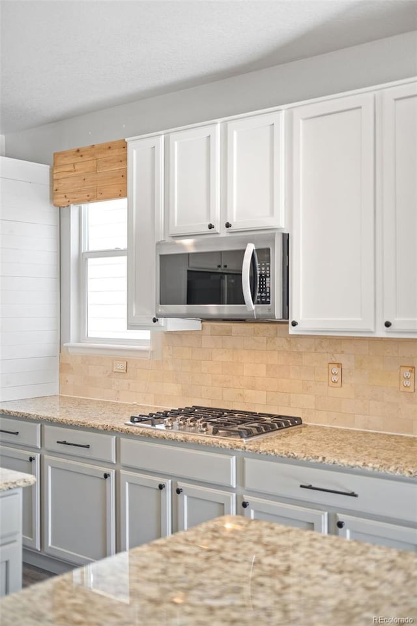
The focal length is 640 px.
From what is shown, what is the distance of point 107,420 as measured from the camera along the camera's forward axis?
3600 millimetres

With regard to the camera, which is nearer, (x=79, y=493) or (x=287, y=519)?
(x=287, y=519)

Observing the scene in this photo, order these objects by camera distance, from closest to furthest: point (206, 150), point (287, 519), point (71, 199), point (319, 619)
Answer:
point (319, 619)
point (287, 519)
point (206, 150)
point (71, 199)

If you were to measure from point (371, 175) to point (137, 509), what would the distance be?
6.72 feet

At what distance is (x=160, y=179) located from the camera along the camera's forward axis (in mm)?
3668

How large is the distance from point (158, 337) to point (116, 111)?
1554mm

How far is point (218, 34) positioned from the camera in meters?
3.12

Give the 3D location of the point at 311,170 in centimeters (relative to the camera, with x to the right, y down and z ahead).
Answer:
(50, -69, 308)

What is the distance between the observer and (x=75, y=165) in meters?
4.48

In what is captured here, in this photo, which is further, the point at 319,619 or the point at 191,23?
the point at 191,23

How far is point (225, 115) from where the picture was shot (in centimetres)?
379

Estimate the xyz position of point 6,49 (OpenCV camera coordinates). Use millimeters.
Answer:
(-1045, -1365, 3318)

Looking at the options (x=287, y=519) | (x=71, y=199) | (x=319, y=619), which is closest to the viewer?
(x=319, y=619)

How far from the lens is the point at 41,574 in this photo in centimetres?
384

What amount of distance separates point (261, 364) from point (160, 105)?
1.79 metres

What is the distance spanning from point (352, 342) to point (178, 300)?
0.96m

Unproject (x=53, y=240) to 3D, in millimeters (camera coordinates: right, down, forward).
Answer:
(-1131, -529, 4664)

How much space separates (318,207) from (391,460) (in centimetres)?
122

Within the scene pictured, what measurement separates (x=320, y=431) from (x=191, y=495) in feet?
2.38

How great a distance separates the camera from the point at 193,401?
3.96 m

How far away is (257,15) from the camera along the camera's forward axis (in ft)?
9.55

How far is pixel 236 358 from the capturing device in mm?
3768
